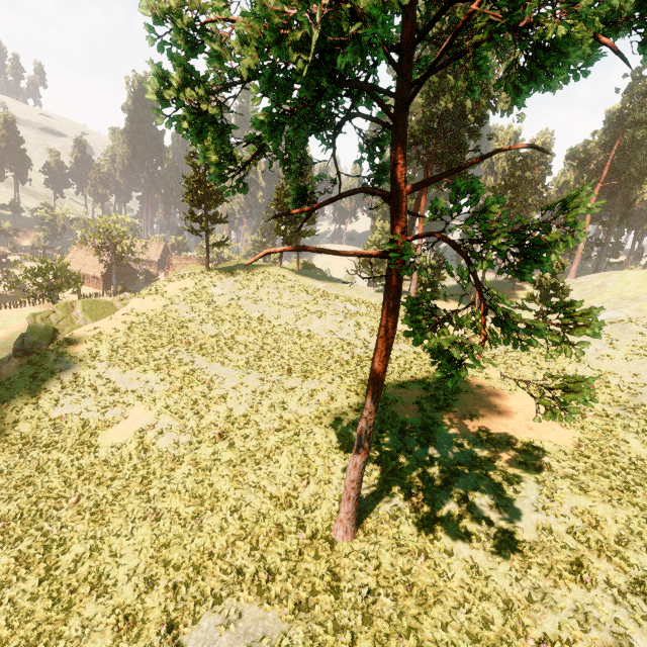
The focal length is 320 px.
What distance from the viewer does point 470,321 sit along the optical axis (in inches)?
232

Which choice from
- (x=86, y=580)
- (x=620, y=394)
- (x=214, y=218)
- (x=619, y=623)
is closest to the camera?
(x=619, y=623)

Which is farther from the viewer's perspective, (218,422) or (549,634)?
(218,422)

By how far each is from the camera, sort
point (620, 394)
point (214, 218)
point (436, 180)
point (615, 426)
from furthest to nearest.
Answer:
point (214, 218)
point (620, 394)
point (615, 426)
point (436, 180)

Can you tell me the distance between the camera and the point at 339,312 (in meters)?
34.6

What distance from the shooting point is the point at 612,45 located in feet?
16.6

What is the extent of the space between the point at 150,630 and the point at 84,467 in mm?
9975

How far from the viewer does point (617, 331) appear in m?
23.3

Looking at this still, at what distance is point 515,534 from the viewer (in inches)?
426

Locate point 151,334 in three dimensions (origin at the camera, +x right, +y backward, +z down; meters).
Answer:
(-14.06, -26.39, 0.87)

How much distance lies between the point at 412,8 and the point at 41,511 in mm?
21710

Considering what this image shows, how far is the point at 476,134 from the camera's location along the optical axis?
36250 mm

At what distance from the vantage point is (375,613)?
9.14m

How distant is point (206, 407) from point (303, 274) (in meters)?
27.8

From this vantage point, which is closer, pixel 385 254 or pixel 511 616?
pixel 385 254

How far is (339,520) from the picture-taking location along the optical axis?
1155cm

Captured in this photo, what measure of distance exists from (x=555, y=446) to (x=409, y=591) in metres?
10.1

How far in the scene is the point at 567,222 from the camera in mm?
5223

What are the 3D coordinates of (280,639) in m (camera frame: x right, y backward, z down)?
(-1.12, -8.43, 8.23)

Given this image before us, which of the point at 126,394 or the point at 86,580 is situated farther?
the point at 126,394

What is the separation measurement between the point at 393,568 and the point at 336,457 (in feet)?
17.2

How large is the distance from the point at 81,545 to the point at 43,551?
140 centimetres

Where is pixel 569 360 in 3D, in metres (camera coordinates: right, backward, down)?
(16.74, -22.00, 2.51)
